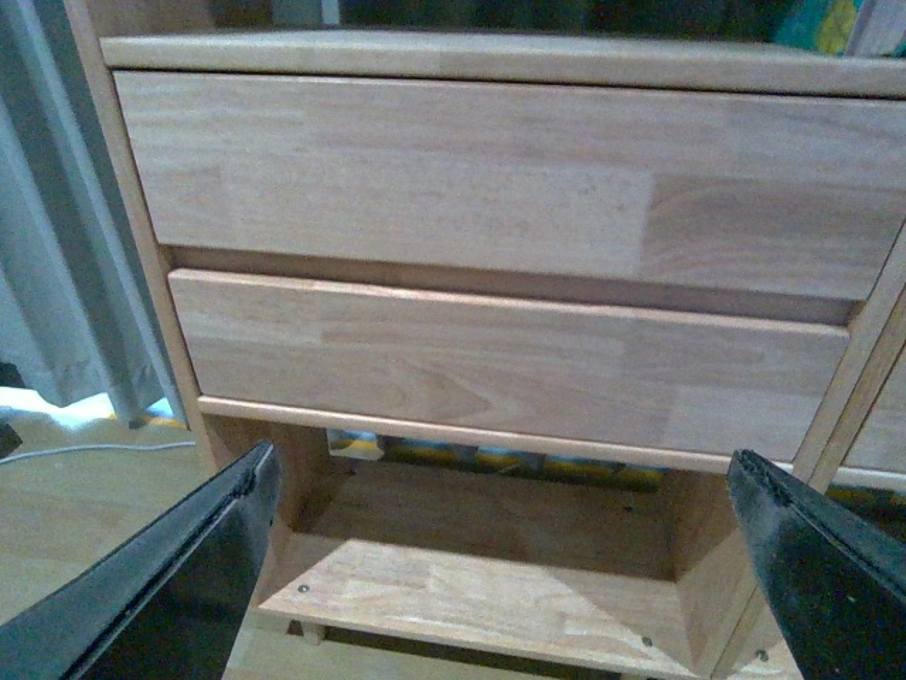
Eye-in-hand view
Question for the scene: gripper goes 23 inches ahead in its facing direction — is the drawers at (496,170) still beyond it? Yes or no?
No
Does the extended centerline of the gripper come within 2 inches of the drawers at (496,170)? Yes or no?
Yes
